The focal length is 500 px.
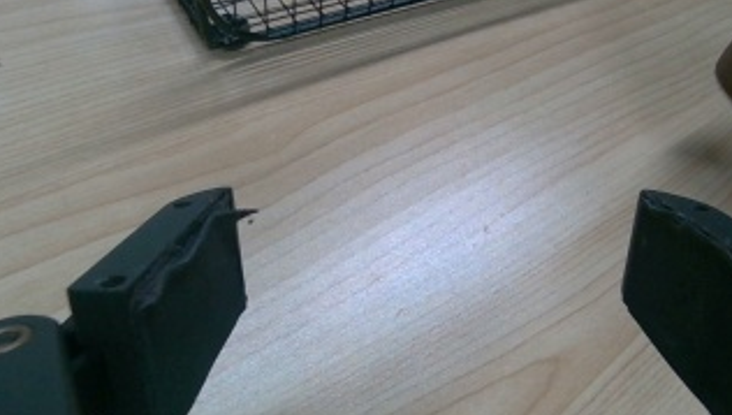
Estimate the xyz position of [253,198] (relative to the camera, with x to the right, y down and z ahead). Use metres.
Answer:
(-0.041, -0.003, 0.191)

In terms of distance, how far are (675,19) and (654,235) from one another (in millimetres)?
263

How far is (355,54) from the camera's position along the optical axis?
238mm

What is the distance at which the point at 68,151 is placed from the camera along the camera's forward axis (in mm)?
193

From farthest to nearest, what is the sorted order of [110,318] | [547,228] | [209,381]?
[547,228]
[209,381]
[110,318]

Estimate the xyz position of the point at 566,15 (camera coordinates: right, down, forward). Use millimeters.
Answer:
(112, -107, 275)

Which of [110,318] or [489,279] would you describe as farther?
[489,279]

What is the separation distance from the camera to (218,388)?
0.503 feet

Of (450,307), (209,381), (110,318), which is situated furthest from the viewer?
(450,307)

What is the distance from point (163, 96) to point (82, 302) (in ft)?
0.52

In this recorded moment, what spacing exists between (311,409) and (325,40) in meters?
0.17

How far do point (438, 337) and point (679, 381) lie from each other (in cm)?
8.8

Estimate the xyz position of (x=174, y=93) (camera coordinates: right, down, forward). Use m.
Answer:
(-0.077, -0.046, 0.212)

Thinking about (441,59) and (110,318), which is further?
(441,59)

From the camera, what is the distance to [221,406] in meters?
0.15

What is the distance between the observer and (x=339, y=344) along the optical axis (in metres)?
0.16

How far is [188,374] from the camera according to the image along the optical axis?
84 mm

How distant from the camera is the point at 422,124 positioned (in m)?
0.22

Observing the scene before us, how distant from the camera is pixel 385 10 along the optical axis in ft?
0.83

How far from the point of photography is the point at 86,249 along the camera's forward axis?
173 millimetres

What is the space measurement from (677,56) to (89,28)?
0.966ft

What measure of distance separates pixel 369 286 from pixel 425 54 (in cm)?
12.5

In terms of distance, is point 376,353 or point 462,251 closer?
point 376,353
